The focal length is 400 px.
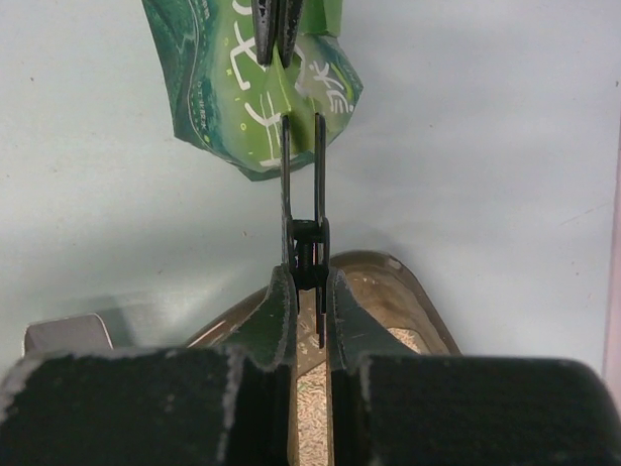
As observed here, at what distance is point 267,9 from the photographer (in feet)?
0.455

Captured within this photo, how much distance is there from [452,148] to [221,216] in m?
0.236

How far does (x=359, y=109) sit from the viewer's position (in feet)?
1.207

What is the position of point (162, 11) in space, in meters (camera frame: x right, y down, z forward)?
(-0.090, -0.135, 0.239)

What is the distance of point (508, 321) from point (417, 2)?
1.121 feet

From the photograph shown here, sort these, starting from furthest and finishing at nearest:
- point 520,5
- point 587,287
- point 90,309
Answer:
1. point 587,287
2. point 520,5
3. point 90,309

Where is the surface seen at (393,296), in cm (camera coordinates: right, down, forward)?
(6.5, 4.9, 30.7)

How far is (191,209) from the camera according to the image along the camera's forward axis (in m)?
0.347

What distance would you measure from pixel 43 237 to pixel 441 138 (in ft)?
1.209

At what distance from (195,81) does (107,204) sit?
16.3cm

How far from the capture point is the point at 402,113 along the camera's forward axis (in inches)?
14.86

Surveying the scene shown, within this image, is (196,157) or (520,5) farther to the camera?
(520,5)

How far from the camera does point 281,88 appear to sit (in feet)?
0.530

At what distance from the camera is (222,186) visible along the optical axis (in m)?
0.350

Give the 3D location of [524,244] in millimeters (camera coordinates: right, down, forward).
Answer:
(232, 13, 421)

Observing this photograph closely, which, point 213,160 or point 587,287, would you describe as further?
point 587,287

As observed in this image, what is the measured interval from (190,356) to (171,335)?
1.150 feet

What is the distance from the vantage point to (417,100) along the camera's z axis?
379 mm

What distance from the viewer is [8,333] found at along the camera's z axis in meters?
0.328

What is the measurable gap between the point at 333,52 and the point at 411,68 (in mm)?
190

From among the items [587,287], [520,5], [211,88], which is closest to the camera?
[211,88]

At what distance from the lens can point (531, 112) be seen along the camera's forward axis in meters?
0.407

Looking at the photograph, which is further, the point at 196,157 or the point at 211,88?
the point at 196,157
